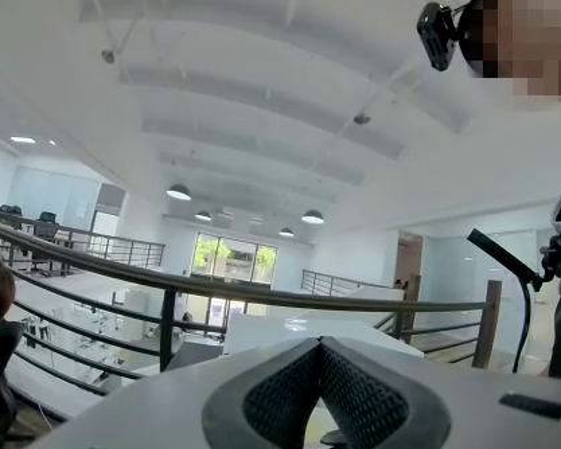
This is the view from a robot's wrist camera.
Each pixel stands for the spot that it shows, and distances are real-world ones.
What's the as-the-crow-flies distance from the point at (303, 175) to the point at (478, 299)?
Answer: Approx. 15.9 feet.
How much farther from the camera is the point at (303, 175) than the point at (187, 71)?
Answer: Approx. 7.1 feet.
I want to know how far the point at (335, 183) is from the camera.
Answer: Approx. 16.4 feet.
